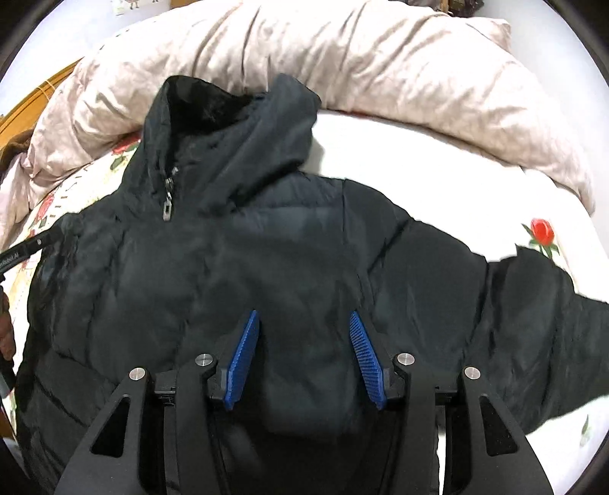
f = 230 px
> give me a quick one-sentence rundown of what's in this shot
A black zip-up jacket is spread out on a white floral bed sheet with a bunched pale pink bedding roll behind it, and gripper fingers with blue pads reach in from the bottom.
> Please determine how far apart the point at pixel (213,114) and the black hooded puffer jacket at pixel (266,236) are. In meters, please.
roughly 0.289 m
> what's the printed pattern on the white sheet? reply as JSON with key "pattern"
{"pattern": "floral"}
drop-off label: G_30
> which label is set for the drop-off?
The drop-off label is G_30.
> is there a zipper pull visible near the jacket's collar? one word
Yes
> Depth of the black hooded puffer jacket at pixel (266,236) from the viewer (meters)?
0.160 m from the camera.
